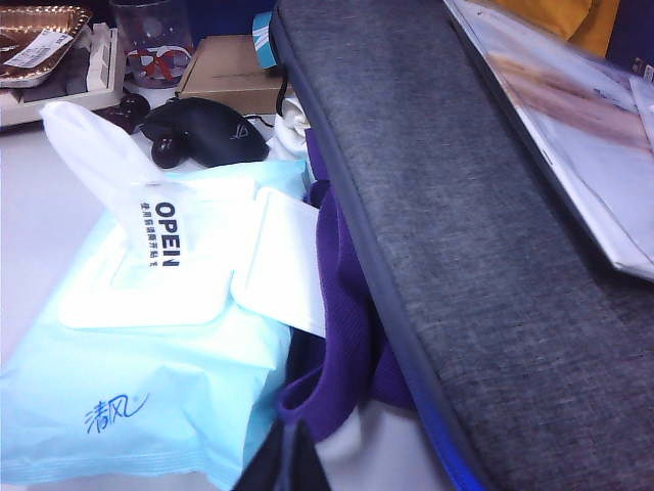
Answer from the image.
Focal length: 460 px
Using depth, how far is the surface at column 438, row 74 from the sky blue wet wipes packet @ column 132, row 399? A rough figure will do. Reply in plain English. The sky blue wet wipes packet @ column 132, row 399 lies at a distance from the surface at column 438, row 74 of about 0.25 meters.
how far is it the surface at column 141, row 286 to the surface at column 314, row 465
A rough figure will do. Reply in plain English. The direct distance between the surface at column 141, row 286 and the surface at column 314, row 465 works out to 0.16 meters.
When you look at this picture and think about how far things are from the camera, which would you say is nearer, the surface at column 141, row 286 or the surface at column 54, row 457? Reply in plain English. From the camera's viewpoint, the closer of the surface at column 141, row 286 and the surface at column 54, row 457 is the surface at column 54, row 457.
